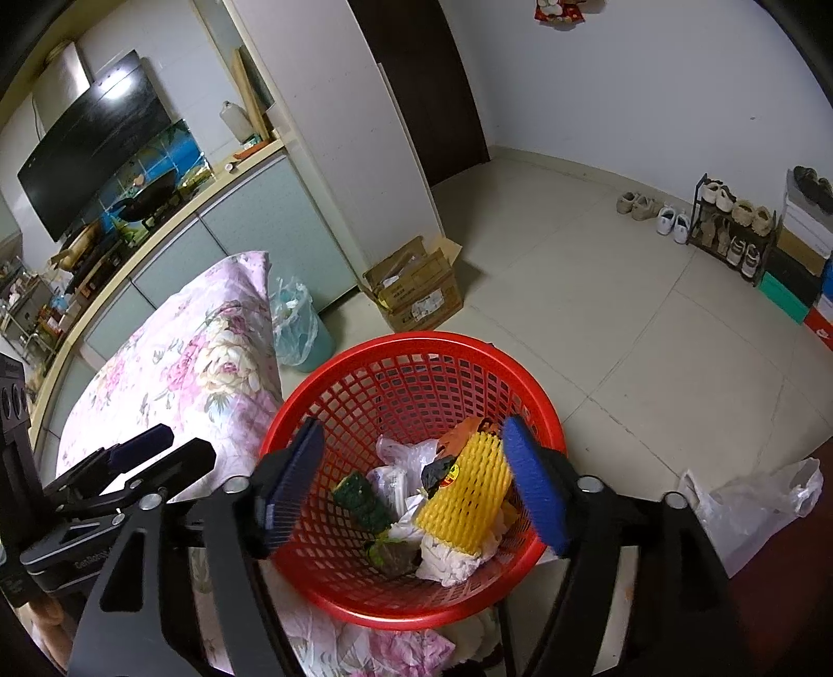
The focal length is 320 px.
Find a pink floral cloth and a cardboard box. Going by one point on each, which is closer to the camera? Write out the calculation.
Pink floral cloth: at (198, 370), depth: about 29.3 cm
Cardboard box: at (415, 290), depth: about 103.2 cm
Compare the depths: 29.3 < 103.2
Answer: pink floral cloth
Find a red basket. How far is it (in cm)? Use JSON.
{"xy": [400, 386], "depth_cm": 27.6}
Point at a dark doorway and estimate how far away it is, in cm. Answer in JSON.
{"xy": [438, 78], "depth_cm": 151.8}
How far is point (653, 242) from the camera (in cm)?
106.2
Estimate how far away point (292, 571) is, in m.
0.15
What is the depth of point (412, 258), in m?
1.04
